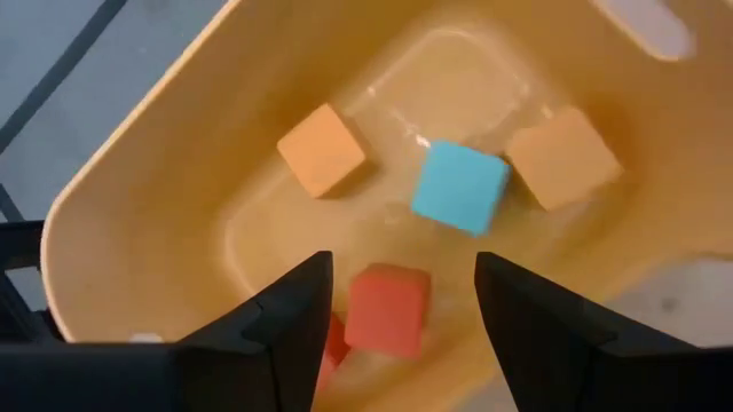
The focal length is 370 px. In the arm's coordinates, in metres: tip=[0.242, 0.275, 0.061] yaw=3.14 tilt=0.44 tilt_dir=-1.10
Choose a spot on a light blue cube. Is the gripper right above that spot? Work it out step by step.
Light blue cube: at (458, 187)
Spot straight below the gripper: (421, 255)
Offset right in the image ≈ 0.017 m
Offset up in the image ≈ 0.028 m
Image right, in the arm's axes = (cos(yaw), sin(yaw)) = (cos(3.14), sin(3.14)) = (-1.000, 0.002)
Image up, in the arm's axes = (-sin(yaw), cos(yaw)) = (-0.002, -1.000)
Move = offset right * image right + offset up * image up = 0.017 * (-1.000, 0.002) + 0.028 * (-0.002, -1.000) = (-0.017, -0.028) m
New position = tip + move = (0.242, 0.275) + (-0.017, -0.028) = (0.225, 0.247) m
Distance to move = sqrt((-0.017)^2 + (-0.028)^2) = 0.033 m
Lined up (within 0.02 m)? 0.033 >= 0.02, so no
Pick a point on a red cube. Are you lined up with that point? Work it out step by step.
Red cube: at (387, 309)
Spot straight below the gripper: (421, 255)
Offset right in the image ≈ -0.011 m
Offset up in the image ≈ -0.019 m
Image right, in the arm's axes = (cos(yaw), sin(yaw)) = (cos(3.14), sin(3.14)) = (-1.000, 0.002)
Image up, in the arm's axes = (-sin(yaw), cos(yaw)) = (-0.002, -1.000)
Move = offset right * image right + offset up * image up = -0.011 * (-1.000, 0.002) + (-0.019) * (-0.002, -1.000) = (0.011, 0.019) m
New position = tip + move = (0.242, 0.275) + (0.011, 0.019) = (0.253, 0.294) m
Distance to move = sqrt(0.011^2 + 0.019^2) = 0.022 m
Lined up (within 0.02 m)? 0.022 >= 0.02, so no
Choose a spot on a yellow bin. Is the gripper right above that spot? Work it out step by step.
Yellow bin: at (136, 218)
Spot straight below the gripper: (421, 255)
Offset right in the image ≈ -0.113 m
Offset up in the image ≈ 0.018 m
Image right, in the arm's axes = (cos(yaw), sin(yaw)) = (cos(3.14), sin(3.14)) = (-1.000, 0.002)
Image up, in the arm's axes = (-sin(yaw), cos(yaw)) = (-0.002, -1.000)
Move = offset right * image right + offset up * image up = -0.113 * (-1.000, 0.002) + 0.018 * (-0.002, -1.000) = (0.113, -0.018) m
New position = tip + move = (0.242, 0.275) + (0.113, -0.018) = (0.355, 0.257) m
Distance to move = sqrt(0.113^2 + (-0.018)^2) = 0.114 m
Lined up (within 0.02 m)? 0.114 >= 0.02, so no
